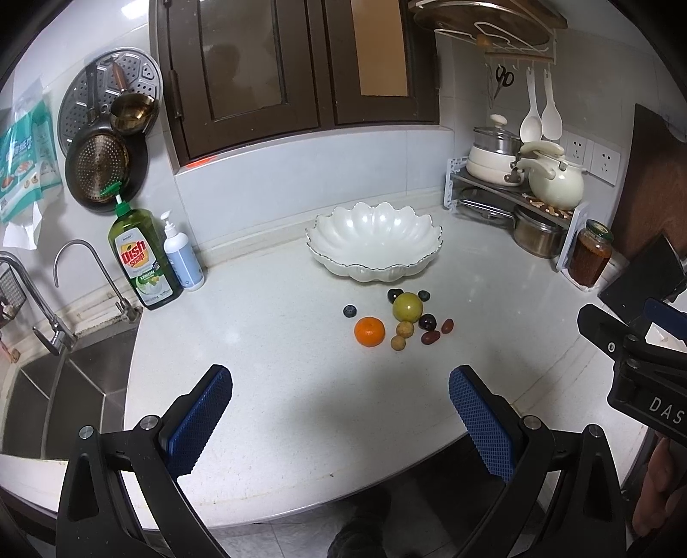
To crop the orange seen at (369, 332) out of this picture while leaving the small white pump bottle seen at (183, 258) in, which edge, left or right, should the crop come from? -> Right.
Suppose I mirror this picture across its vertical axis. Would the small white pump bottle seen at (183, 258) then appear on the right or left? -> Right.
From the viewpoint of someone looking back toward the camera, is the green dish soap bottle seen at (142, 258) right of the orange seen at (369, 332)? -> Yes.
